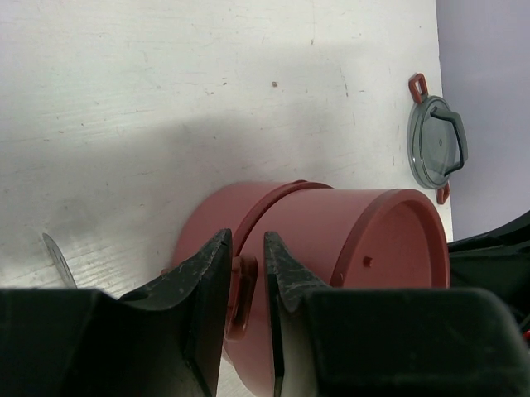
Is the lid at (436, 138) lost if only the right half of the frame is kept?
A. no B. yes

A

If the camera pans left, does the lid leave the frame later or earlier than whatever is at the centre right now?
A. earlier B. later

A

